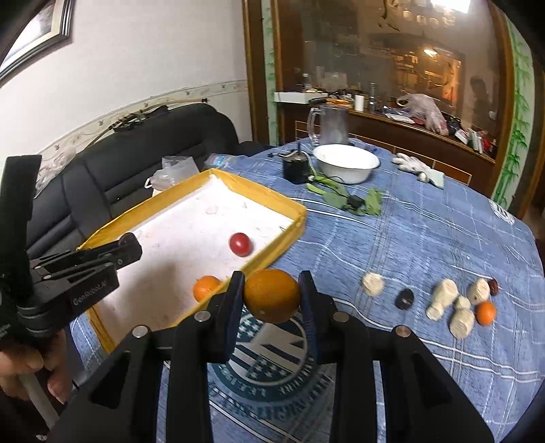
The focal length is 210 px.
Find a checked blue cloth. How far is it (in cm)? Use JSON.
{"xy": [430, 234], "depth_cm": 28.5}
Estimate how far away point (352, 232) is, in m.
0.293
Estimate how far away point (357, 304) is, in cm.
21.7
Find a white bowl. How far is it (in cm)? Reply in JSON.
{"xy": [337, 157], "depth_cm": 47.4}
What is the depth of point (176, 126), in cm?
96.1
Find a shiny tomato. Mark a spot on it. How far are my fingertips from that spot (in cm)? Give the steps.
Where the fingertips would meet: at (271, 283), depth ≈ 12.9 cm
Shiny tomato: at (241, 245), depth ≈ 27.1 cm
Forward = object depth - fingertip depth = 27.1 - 12.9 = 14.2 cm
Right of the fingertips ≈ -3.8 cm
Down from the fingertips ≈ -1.0 cm
Distance = sqrt(forward^2 + right^2 + down^2) = sqrt(14.2^2 + (-3.8)^2 + (-1.0)^2) = 14.7 cm
